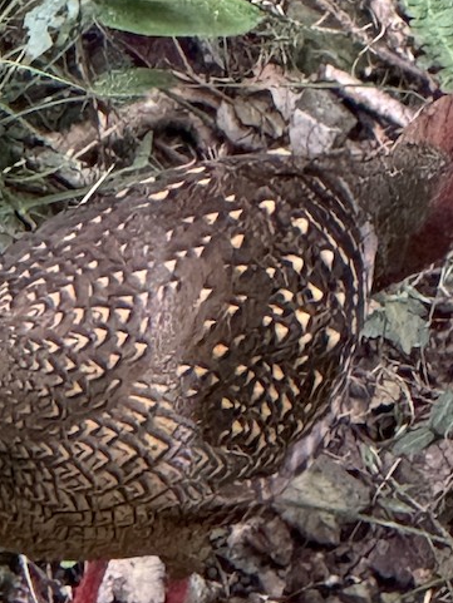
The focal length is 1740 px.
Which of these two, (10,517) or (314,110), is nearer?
(10,517)

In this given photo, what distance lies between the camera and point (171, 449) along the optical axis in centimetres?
308

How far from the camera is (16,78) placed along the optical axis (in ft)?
13.9

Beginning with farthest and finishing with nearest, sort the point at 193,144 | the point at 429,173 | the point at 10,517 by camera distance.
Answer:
the point at 193,144
the point at 429,173
the point at 10,517

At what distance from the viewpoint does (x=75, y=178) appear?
415 cm

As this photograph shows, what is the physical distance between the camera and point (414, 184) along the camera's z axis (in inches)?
143

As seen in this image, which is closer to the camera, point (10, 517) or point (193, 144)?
point (10, 517)

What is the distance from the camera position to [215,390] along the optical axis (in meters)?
3.14

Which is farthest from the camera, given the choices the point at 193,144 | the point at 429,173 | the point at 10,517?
the point at 193,144

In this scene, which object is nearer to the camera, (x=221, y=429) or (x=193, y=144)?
(x=221, y=429)

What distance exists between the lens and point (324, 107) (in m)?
4.32

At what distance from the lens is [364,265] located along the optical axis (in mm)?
3531

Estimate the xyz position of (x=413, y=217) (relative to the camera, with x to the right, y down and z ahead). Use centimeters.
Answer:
(39, -17, 366)

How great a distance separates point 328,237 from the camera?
338cm

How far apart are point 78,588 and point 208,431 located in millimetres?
640

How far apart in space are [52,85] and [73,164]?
10.1 inches

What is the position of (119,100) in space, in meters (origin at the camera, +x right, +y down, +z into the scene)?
(-0.26, -0.49, 4.24)

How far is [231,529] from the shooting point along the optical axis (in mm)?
3716

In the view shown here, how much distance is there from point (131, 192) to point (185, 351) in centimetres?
48

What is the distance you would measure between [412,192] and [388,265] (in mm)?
167

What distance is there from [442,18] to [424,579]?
1394 mm

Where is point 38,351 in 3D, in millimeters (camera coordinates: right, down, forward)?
(-328, 87, 3024)

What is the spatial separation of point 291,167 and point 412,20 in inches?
39.3
